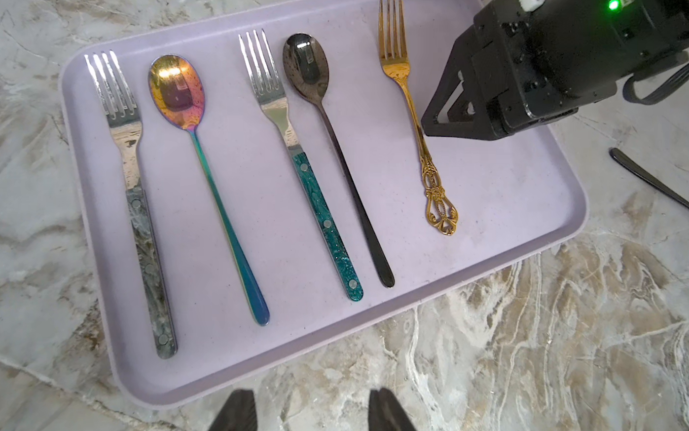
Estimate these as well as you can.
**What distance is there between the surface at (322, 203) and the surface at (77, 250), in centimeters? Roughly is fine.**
18 centimeters

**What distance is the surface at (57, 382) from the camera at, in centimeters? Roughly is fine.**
20 centimeters

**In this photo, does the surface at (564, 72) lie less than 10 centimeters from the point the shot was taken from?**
no

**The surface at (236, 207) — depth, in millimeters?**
248 millimeters

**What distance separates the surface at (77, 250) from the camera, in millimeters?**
222 millimeters

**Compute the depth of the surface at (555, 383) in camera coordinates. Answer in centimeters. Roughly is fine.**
26 centimeters

